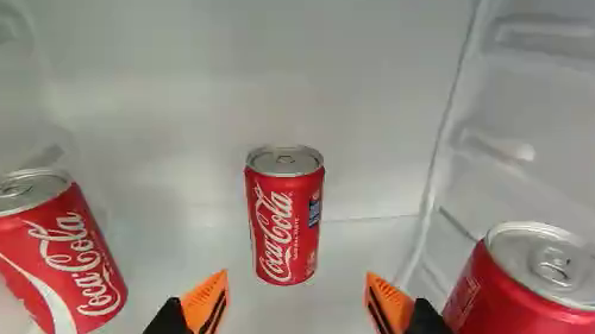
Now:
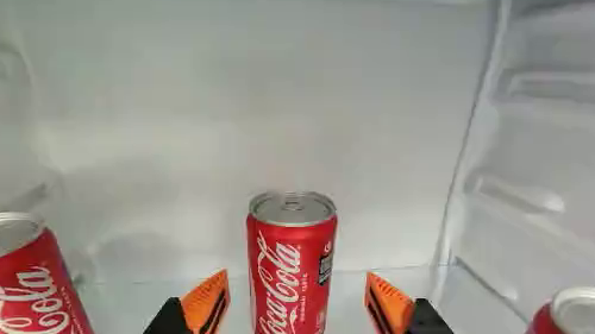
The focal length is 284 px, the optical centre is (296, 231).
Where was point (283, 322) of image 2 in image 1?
[279, 260]
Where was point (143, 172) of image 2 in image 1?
[146, 129]
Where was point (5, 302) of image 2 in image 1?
[49, 242]
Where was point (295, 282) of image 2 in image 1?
[288, 225]
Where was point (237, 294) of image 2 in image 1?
[238, 238]
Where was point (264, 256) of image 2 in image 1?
[261, 203]
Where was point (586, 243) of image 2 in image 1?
[548, 189]
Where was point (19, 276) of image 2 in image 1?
[58, 220]
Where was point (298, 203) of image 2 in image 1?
[290, 157]
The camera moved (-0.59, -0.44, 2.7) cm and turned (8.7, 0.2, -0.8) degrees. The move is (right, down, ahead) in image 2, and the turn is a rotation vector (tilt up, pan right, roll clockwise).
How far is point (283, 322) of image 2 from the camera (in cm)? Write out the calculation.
In image 1: (279, 260)
Lens distortion: small
Without the rotation = (279, 260) rotated by (-8.7, -0.2, 0.8) degrees = (277, 304)
Disparity in y = 304 - 322 = -18 px
Pixels from centre = 304 - 231 = 73 px
Depth = (focal length * move down - pixels from centre * move ahead) / disparity = (284 * (-0.44) - 73 * 2.7) / (-18) = (-124.96 - 197.1) / (-18) = -322.06 / (-18) = 17.9 cm
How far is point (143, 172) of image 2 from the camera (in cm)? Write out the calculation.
In image 1: (146, 129)
Lens distortion: small
Without the rotation = (146, 129) rotated by (-8.7, -0.2, 0.8) degrees = (152, 173)
Disparity in x = 152 - 143 = 9 px, too small to triangulate
Estimated depth ~ 24.4 cm
